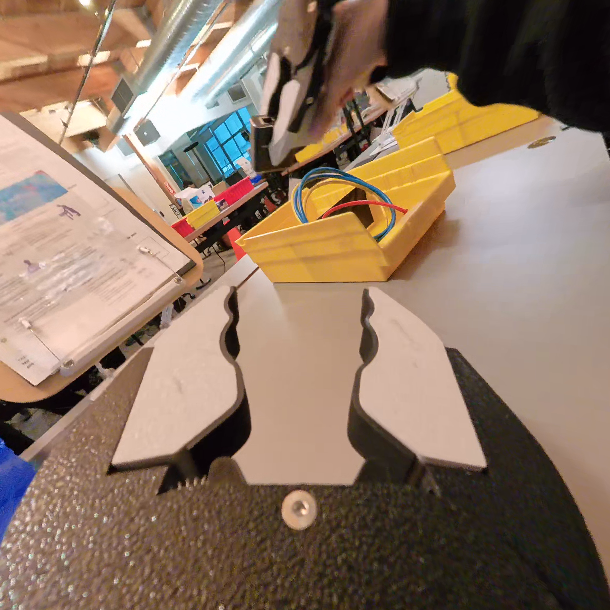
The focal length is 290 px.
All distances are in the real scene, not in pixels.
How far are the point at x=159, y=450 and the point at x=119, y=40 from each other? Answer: 6016 mm.
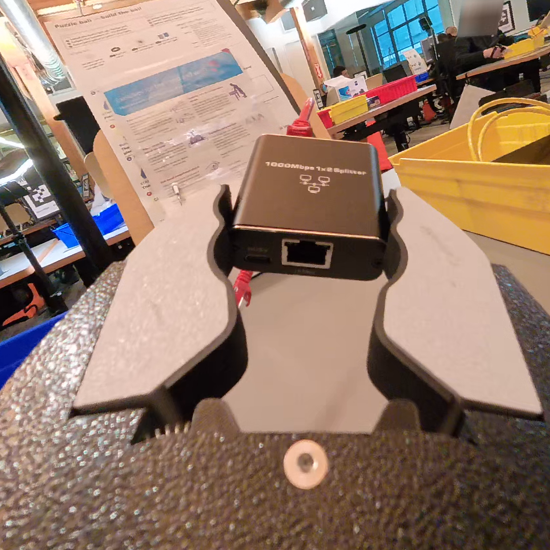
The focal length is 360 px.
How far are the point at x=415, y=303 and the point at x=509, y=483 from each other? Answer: 35 mm.
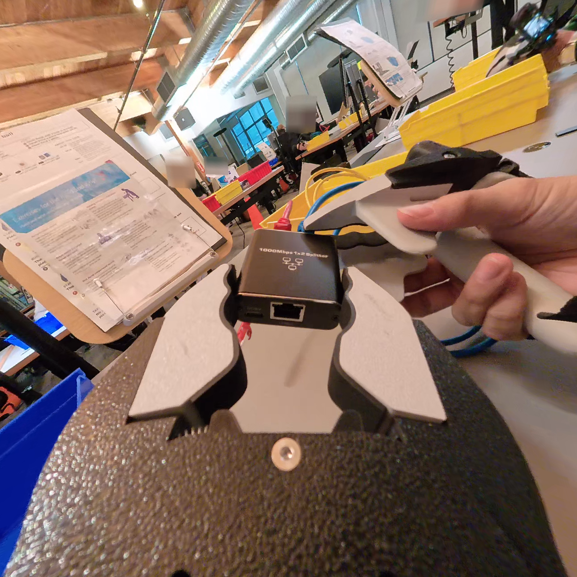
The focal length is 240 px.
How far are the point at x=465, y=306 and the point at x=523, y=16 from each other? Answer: 1109 mm.
